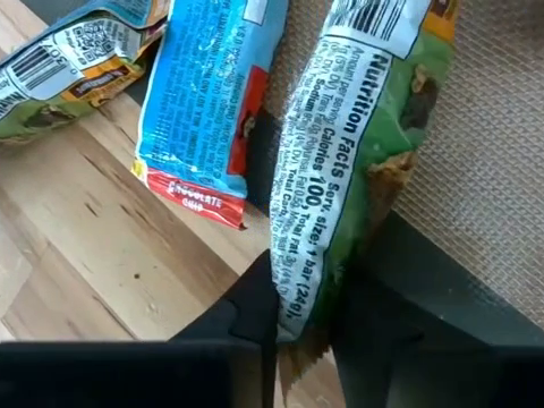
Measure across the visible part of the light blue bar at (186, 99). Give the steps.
Real span ≈ 3.3 cm
Opposite edges: (146, 91), (256, 113)
Span in pixels = √((256 - 146)² + (113 - 91)²) = 112 px
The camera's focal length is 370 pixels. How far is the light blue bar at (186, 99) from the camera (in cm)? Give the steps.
Distance from the camera = focal length · real span / span in pixels = 370 · 3.3 / 112 = 10.9 cm
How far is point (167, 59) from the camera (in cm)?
10.4
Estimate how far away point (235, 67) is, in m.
0.097
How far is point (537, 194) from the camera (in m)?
0.093
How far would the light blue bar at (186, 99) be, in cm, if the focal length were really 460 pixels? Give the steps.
Distance from the camera = focal length · real span / span in pixels = 460 · 3.3 / 112 = 13.6 cm
